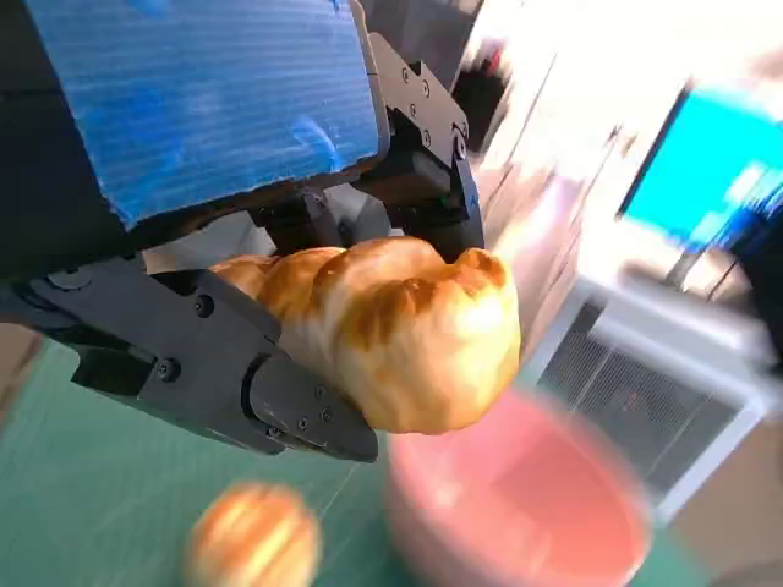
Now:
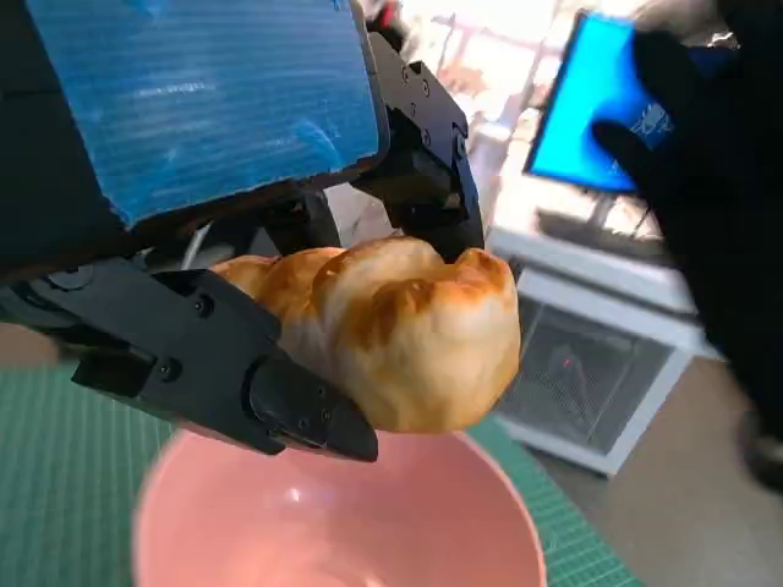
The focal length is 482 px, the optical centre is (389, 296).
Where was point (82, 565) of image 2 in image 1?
[302, 488]
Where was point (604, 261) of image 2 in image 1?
[681, 314]
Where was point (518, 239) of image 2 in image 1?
[599, 284]
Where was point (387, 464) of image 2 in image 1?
[517, 452]
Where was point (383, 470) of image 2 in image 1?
[514, 456]
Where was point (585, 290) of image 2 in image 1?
[658, 339]
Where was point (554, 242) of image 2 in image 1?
[634, 291]
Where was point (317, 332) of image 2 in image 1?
moved
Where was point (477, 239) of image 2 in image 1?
on the gripper
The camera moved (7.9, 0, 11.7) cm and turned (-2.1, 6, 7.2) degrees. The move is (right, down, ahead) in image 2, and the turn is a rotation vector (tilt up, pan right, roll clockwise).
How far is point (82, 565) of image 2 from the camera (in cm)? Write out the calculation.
Same point in image 1: (302, 488)
Lens distortion: small
Corrected for the turn = (302, 488) rotated by (2.1, -6, -7.2) degrees = (275, 484)
Shift in x = 275 − 82 = 193 px
Pixels from centre = 275 − 389 = -114 px
Depth = (focal length × move right − pixels from centre × move ahead) ÷ shift = (482 × 7.9 − (-114) × 11.7) ÷ 193 = (3807.8 − (-1333.8)) ÷ 193 = 5141.6 ÷ 193 = 26.6 cm
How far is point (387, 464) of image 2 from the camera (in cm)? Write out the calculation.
Same point in image 1: (517, 452)
Lens distortion: small
Corrected for the turn = (517, 452) rotated by (2.1, -6, -7.2) degrees = (480, 416)
Shift in x = 480 − 387 = 93 px
Pixels from centre = 480 − 389 = 91 px
Depth = (focal length × move right − pixels from centre × move ahead) ÷ shift = (482 × 7.9 − 91 × 11.7) ÷ 93 = (3807.8 − 1064.7) ÷ 93 = 2743.1 ÷ 93 = 29.5 cm
